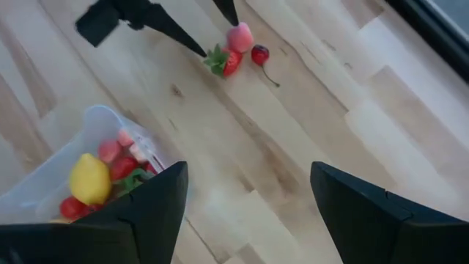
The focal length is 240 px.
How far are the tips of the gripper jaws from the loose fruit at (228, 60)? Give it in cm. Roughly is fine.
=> 19
